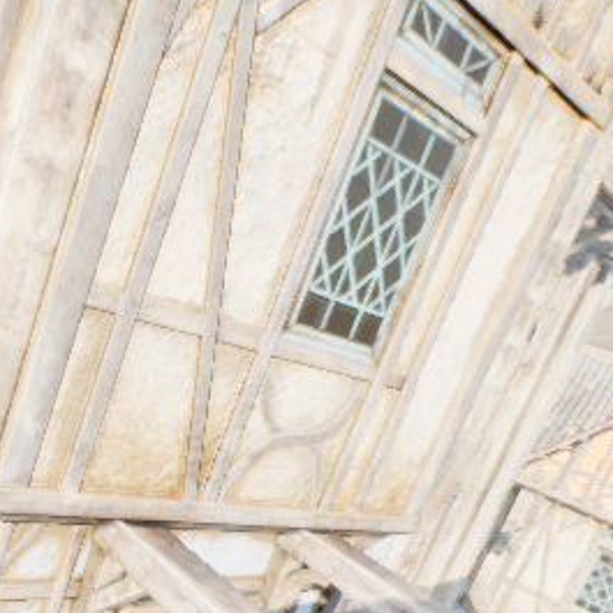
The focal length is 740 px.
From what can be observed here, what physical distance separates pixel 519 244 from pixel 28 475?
3527 mm

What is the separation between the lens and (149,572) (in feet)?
10.9

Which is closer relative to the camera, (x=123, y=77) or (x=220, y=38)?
(x=123, y=77)

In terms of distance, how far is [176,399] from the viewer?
359 cm

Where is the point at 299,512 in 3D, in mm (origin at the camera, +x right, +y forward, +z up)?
(-40, 4434, -1257)

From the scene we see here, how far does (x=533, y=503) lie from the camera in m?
15.5

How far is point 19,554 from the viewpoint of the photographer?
337 centimetres

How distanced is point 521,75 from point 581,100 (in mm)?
599

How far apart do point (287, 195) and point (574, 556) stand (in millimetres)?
13555

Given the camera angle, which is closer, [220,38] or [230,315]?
[220,38]

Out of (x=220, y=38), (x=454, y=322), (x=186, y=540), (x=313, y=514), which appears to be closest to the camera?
(x=220, y=38)

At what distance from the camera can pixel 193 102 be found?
3199 millimetres

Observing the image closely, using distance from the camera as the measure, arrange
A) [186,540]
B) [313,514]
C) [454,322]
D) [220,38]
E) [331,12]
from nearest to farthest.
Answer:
[220,38] < [331,12] < [186,540] < [313,514] < [454,322]

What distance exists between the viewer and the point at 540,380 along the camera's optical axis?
8783mm

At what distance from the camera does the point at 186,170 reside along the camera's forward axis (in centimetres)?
325

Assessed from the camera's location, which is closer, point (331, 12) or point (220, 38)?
point (220, 38)

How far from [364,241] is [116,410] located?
5.43 feet

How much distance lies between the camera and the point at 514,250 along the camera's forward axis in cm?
526

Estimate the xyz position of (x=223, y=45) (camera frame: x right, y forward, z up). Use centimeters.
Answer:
(-36, 324, 102)

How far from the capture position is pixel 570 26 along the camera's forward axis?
530 centimetres

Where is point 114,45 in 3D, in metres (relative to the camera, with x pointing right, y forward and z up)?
(-0.74, 2.93, 0.96)

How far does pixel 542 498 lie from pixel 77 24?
1456 cm

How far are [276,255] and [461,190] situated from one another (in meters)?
1.33
